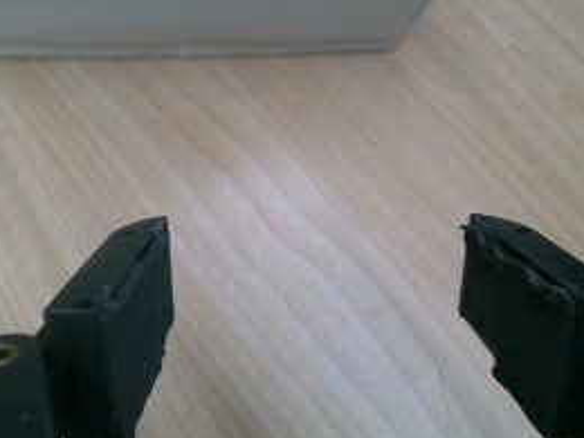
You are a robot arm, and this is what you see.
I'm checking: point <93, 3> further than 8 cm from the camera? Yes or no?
yes
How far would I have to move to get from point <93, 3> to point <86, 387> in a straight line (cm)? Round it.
15 cm
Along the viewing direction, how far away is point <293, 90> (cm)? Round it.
22 cm
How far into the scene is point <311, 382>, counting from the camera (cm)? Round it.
16 cm
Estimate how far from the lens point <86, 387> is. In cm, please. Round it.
7 cm
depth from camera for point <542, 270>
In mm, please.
76 mm
